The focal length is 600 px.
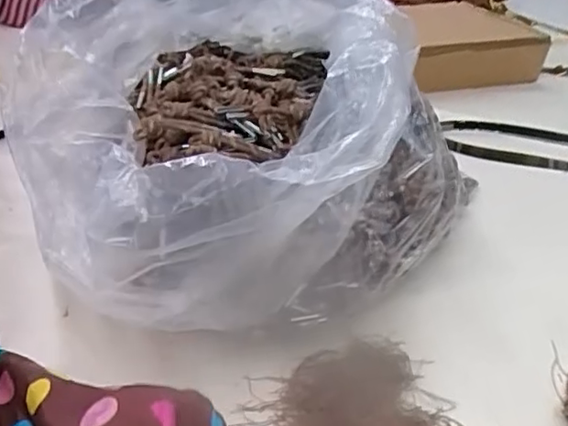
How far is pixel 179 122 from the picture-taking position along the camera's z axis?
482 mm

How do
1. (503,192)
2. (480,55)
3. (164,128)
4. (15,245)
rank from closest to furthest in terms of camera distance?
(164,128) < (15,245) < (503,192) < (480,55)

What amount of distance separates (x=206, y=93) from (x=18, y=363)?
28.8 centimetres

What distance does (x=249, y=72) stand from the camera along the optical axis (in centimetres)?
55.9

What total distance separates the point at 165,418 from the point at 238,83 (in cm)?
35.3

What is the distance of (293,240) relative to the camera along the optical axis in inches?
17.41

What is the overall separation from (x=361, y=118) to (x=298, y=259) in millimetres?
126

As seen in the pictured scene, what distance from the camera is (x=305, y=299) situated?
0.464m

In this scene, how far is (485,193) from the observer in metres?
0.740

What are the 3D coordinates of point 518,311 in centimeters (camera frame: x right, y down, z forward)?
(21.4, 9.0, 56.4)

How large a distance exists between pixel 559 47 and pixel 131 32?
98.8 centimetres

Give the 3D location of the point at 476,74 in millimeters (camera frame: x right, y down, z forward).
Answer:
(331, -239, 1058)

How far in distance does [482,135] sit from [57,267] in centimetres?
66.5

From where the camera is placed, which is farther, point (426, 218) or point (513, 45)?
point (513, 45)

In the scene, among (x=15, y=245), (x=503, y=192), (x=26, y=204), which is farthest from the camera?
(x=503, y=192)

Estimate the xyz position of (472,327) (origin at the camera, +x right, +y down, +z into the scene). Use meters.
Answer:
(0.162, 0.099, 0.530)

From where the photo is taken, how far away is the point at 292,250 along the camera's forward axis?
0.445 metres

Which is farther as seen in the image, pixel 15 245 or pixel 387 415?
pixel 15 245

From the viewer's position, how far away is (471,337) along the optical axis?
0.518 m

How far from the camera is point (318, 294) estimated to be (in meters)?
0.467

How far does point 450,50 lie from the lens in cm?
99.2

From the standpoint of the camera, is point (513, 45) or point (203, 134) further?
point (513, 45)

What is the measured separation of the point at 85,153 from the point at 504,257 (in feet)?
1.393
